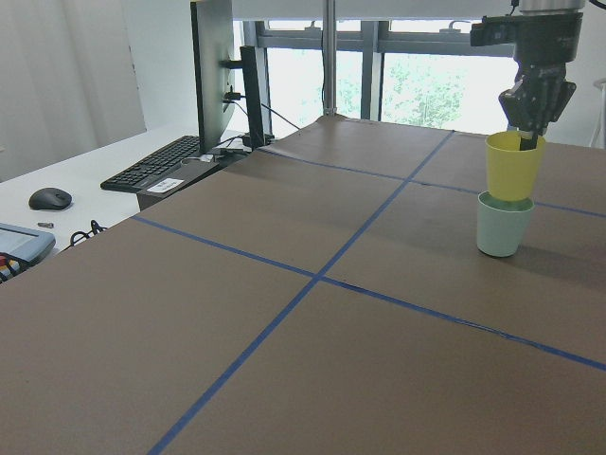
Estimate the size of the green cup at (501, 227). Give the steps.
Physical size ≈ 8.2 cm
Endpoints: (497, 256), (506, 201)
Size in the image = sqrt((506 - 497)^2 + (256 - 201)^2) = 56 px
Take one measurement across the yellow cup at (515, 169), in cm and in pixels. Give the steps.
Physical size ≈ 9.6 cm
Endpoints: (515, 132), (515, 200)
Size in the image = 200 - 132 = 68 px
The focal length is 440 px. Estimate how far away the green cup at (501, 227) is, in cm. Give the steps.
Distance = focal length * physical size / size in the image = 440 * 8.2 / 56 = 64.4 cm
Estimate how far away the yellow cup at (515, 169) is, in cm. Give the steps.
Distance = focal length * physical size / size in the image = 440 * 9.6 / 68 = 62.1 cm
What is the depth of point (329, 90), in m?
1.34
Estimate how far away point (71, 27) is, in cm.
219.8
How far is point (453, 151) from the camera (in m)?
1.08
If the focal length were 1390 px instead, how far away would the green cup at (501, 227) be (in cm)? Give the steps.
Distance = focal length * physical size / size in the image = 1390 * 8.2 / 56 = 203.5 cm
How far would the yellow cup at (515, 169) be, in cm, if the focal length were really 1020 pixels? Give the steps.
Distance = focal length * physical size / size in the image = 1020 * 9.6 / 68 = 144.0 cm
